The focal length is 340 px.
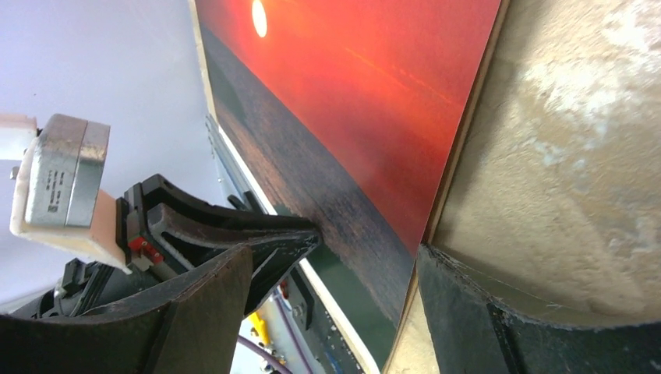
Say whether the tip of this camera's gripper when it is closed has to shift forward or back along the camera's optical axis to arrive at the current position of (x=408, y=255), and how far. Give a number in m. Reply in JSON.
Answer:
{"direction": "forward", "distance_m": 0.020}

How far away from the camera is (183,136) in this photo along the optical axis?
1.922 feet

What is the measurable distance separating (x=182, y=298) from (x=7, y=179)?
592 millimetres

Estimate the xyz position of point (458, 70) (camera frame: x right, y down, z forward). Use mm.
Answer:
(40, -39, 109)

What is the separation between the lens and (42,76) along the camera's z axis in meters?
0.433

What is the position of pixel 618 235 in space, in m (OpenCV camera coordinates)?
(0.073, 0.011, 0.086)

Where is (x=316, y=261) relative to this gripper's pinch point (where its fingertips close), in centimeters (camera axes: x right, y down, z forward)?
(-1.5, 3.4, 14.6)

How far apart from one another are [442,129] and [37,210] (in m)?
0.166

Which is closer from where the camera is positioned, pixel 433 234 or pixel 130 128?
pixel 433 234

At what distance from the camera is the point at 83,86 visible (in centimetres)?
46.3

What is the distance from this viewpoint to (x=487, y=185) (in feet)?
0.385

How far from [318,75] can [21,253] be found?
64.3 centimetres

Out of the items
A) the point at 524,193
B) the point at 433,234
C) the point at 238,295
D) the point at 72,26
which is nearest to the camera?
the point at 524,193

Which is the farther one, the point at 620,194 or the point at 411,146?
the point at 411,146

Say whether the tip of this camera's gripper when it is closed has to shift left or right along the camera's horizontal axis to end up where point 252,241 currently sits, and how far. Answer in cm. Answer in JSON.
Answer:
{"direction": "left", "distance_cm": 5.3}

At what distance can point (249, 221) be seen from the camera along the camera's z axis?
236 millimetres

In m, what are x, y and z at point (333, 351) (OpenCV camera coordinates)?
(-0.004, 0.169, 0.357)

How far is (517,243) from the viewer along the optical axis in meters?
0.114

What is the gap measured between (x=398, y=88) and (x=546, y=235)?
0.248 ft

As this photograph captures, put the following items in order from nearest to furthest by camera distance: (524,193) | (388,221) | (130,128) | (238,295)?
(524,193), (238,295), (388,221), (130,128)

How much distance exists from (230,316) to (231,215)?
0.125 m

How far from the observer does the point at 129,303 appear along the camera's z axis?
8.1cm

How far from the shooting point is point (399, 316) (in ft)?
0.646

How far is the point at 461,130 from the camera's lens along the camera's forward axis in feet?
0.388

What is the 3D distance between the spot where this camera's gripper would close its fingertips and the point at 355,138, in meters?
0.063

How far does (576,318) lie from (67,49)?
1.881ft

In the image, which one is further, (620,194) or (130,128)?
(130,128)
